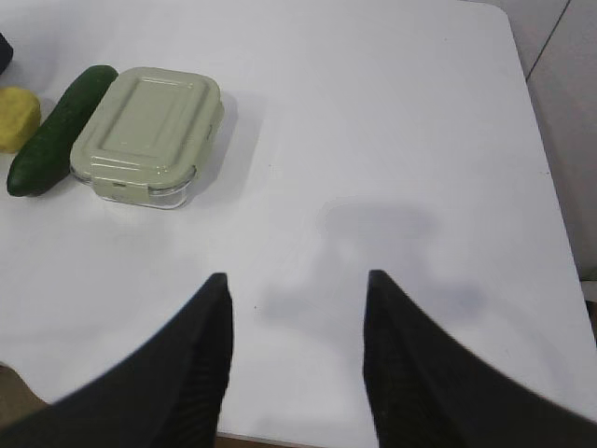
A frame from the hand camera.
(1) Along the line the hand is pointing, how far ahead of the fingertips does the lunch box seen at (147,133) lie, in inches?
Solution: It's 11.1 in.
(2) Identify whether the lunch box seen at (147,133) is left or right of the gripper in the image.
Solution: I'm going with left.
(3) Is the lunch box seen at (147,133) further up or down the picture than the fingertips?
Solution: In the picture, the lunch box seen at (147,133) appears further up.
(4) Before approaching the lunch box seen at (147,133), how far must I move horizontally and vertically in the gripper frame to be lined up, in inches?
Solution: It's 4.7 in left and 1.2 in down in the gripper's frame.
